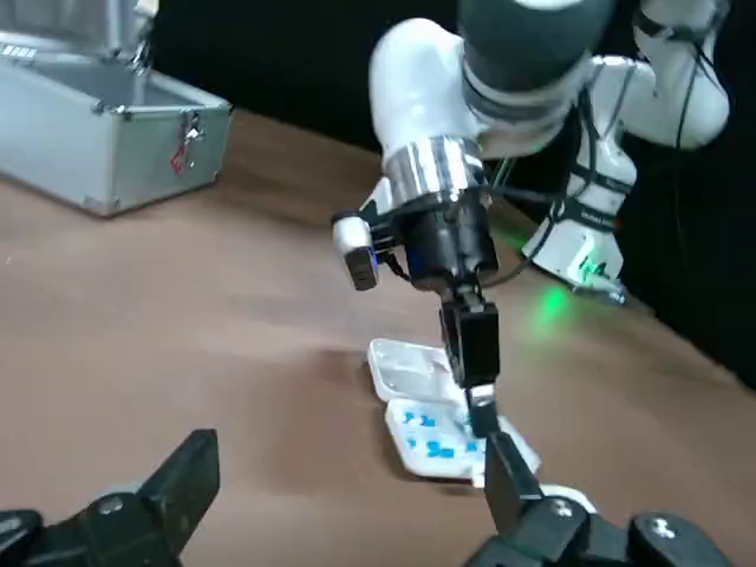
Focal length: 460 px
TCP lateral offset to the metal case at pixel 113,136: left by 259 mm
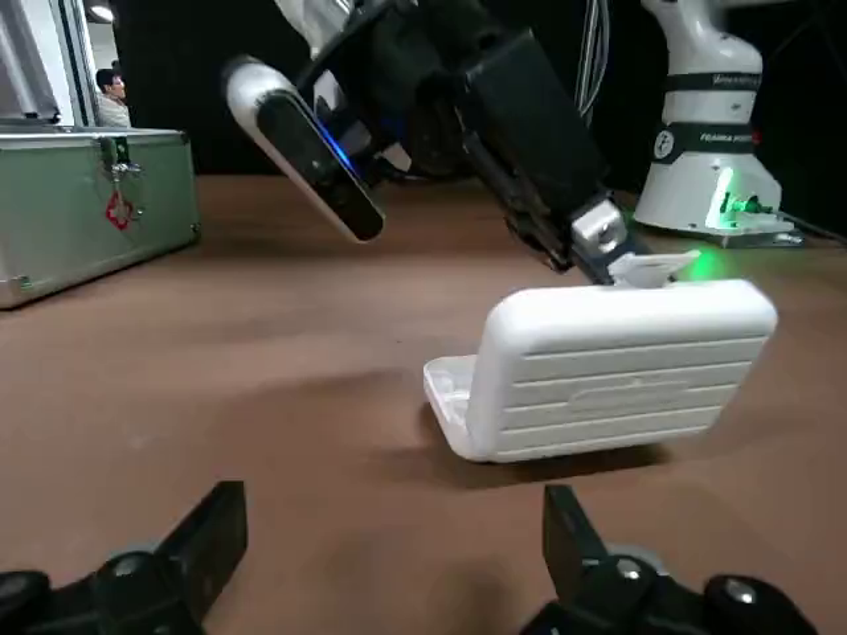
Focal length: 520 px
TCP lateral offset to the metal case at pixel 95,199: left by 274 mm
